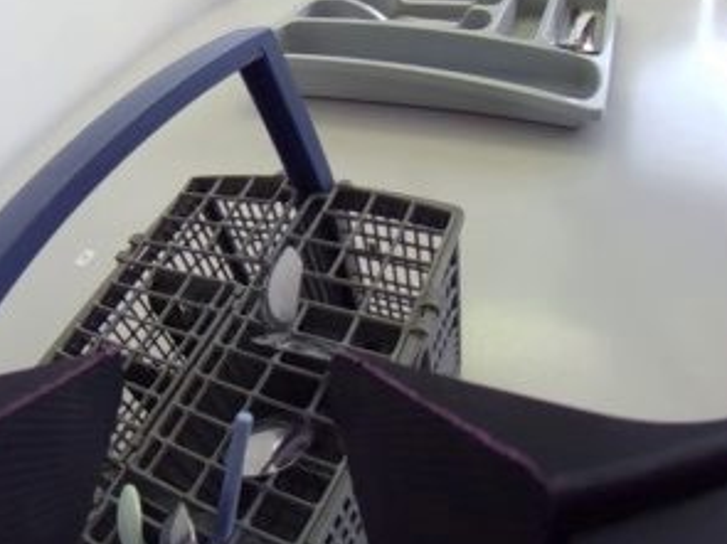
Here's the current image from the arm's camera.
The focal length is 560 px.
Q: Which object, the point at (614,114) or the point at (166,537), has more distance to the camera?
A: the point at (614,114)
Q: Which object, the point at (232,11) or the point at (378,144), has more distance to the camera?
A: the point at (232,11)
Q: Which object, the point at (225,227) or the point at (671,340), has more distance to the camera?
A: the point at (671,340)
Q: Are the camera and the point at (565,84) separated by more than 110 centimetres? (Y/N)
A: N
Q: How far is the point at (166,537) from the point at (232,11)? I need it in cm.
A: 83.8 centimetres
